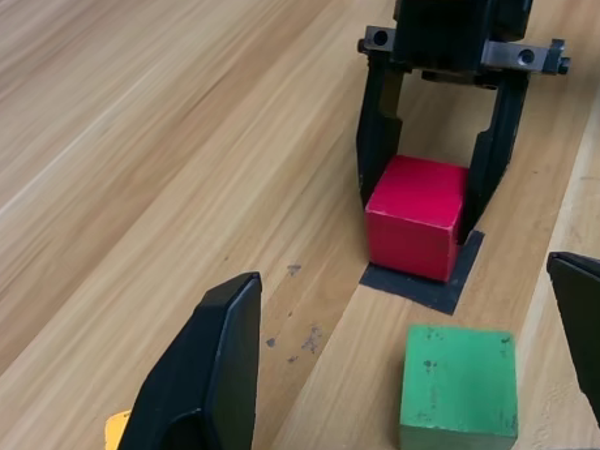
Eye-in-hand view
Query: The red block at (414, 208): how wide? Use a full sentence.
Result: To grasp the red block at (414, 208), the gripper must open about 4.1 cm.
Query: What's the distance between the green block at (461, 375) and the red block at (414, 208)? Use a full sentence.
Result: The real-world distance between the green block at (461, 375) and the red block at (414, 208) is approximately 8.0 cm.
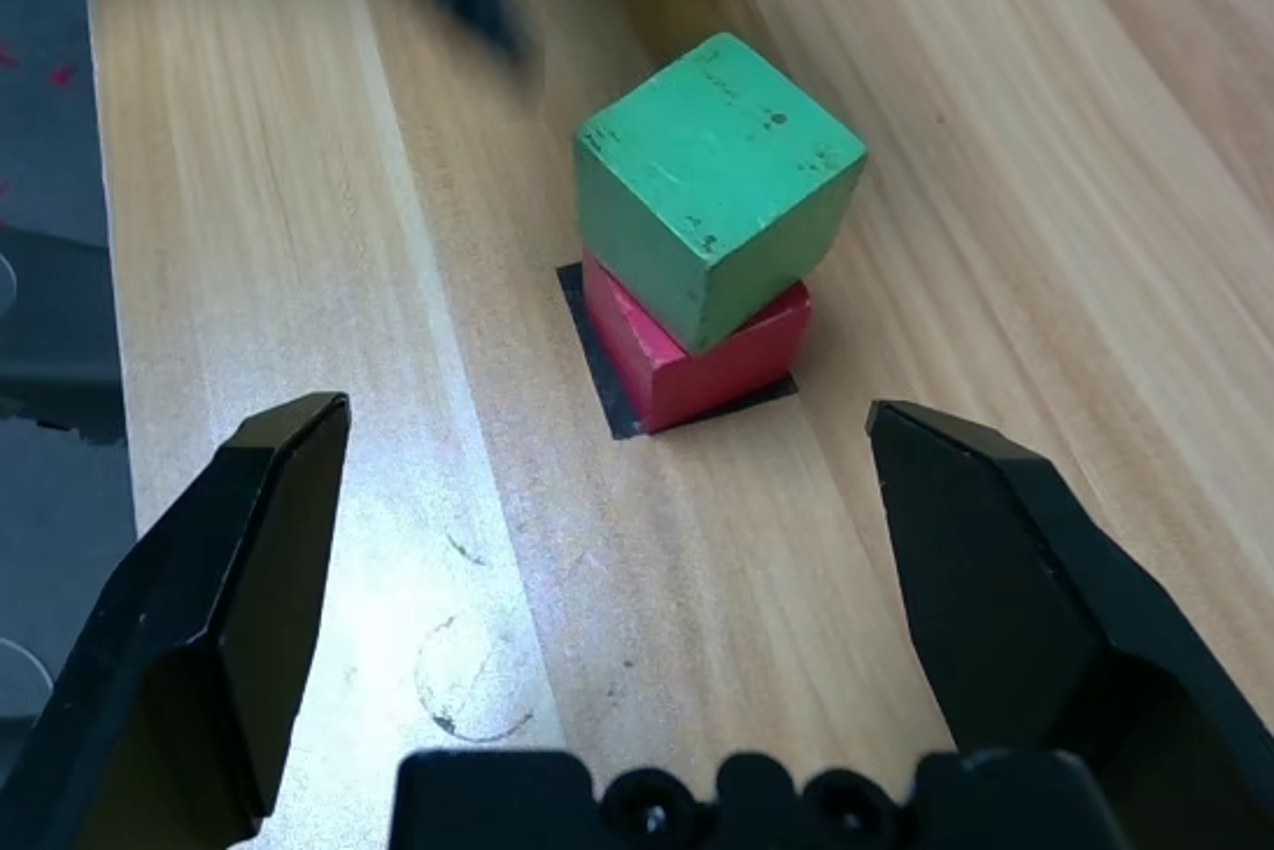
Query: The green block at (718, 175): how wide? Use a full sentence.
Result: To grasp the green block at (718, 175), the gripper must open about 5.4 cm.
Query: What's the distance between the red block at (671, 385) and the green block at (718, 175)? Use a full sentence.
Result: The real-world distance between the red block at (671, 385) and the green block at (718, 175) is approximately 5.7 cm.
